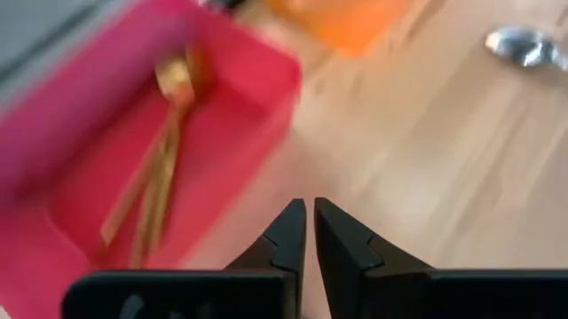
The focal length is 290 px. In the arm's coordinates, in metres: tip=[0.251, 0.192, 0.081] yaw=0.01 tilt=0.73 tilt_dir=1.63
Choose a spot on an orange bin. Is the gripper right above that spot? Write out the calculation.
Orange bin: pixel (348, 22)
Spot straight below the gripper: (307, 240)
Error right in the image: about 0.042 m
Error up in the image: about 0.184 m
Image right, in the arm's axes = (cos(yaw), sin(yaw)) = (cos(0.01), sin(0.01)) = (1.000, 0.010)
Image up, in the arm's axes = (-sin(yaw), cos(yaw)) = (-0.010, 1.000)
Move = error right * image right + error up * image up = 0.042 * (1.000, 0.010) + 0.184 * (-0.010, 1.000) = (0.040, 0.184) m
Goal = tip + move = (0.251, 0.192) + (0.040, 0.184) = (0.291, 0.376) m
Length of the move = sqrt(0.040^2 + 0.184^2) = 0.188 m
Lined up (within 0.02 m)? 0.188 >= 0.02, so no
